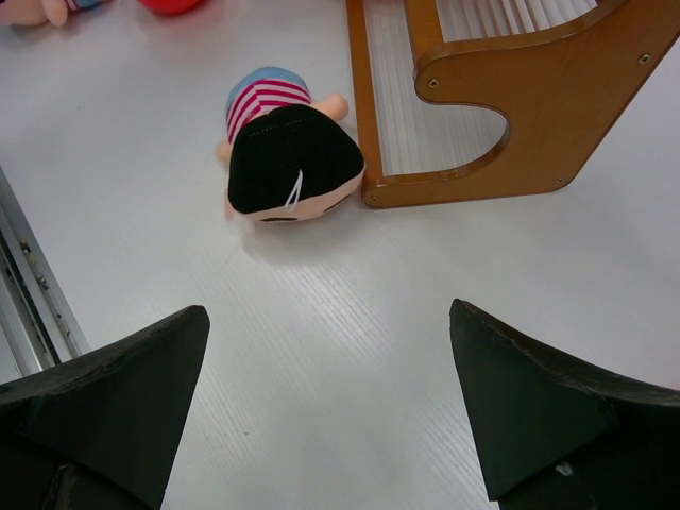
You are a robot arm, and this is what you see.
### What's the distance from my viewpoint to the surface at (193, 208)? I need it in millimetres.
423 millimeters

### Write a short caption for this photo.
A soft doll lies on a white surface beside a brown wooden rack, seen from above a black gripper.

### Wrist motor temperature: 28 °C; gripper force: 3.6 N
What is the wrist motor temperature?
28 °C

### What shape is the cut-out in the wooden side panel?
Rounded, like a U on its side

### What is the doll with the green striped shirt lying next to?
A wooden rack, but its stripes are pinkish-red and white.

